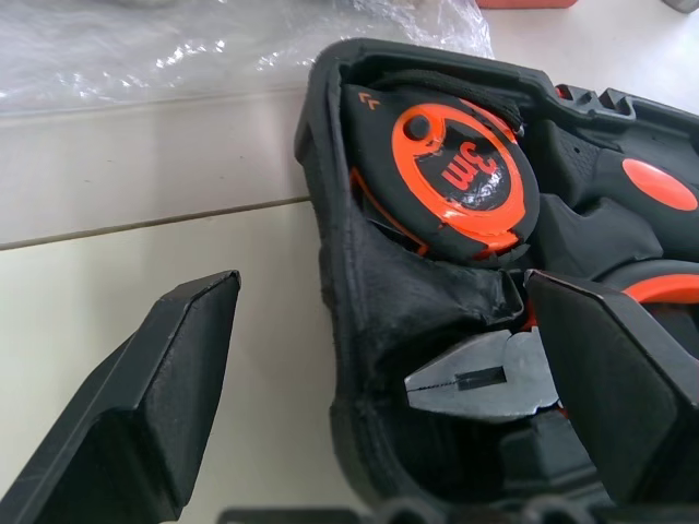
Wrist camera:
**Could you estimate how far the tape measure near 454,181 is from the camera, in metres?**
I'd estimate 0.122m.

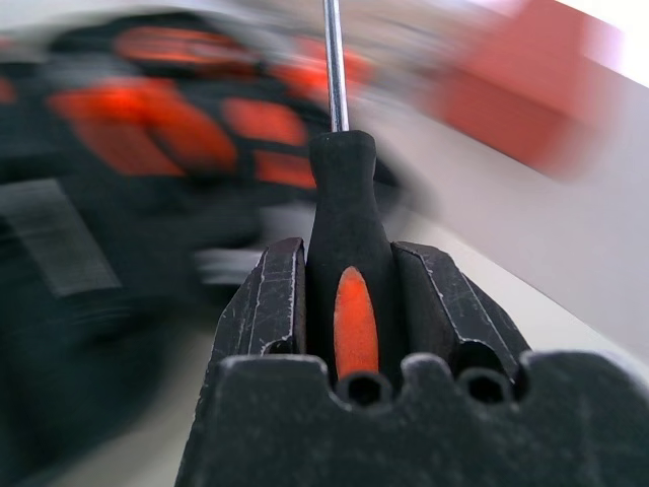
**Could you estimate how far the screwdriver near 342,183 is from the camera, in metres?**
I'd estimate 0.103m.

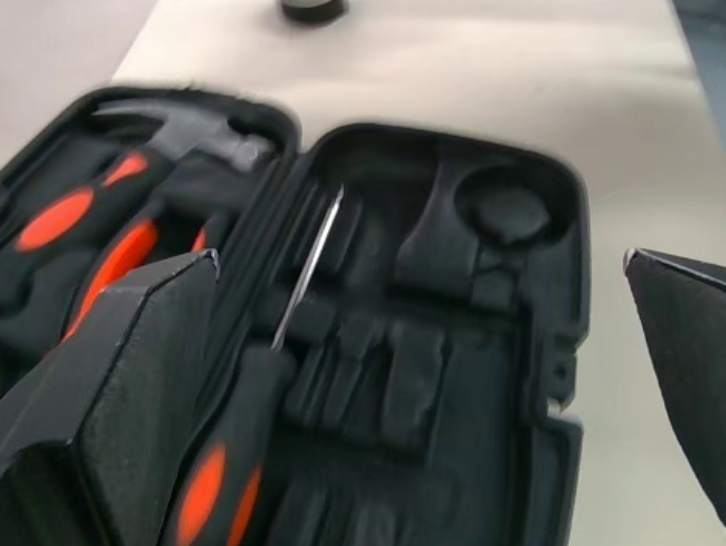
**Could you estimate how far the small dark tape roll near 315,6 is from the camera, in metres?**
I'd estimate 0.417m.

